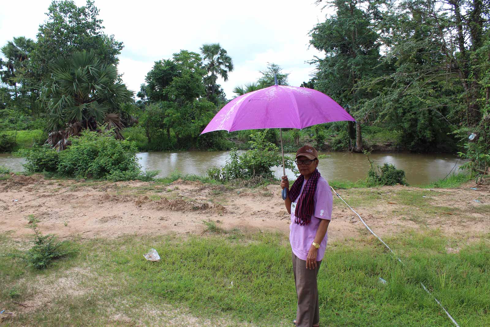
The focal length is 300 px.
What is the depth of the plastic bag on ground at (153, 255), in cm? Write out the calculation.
Endpoints: (150, 249), (158, 260)
True size ≈ 17.5 cm
Apparent size = √((158 - 150)² + (260 - 249)²) = 14 px
Distance from the camera = focal length × true size / apparent size = 300 × 17.5 / 14 = 375.0 cm
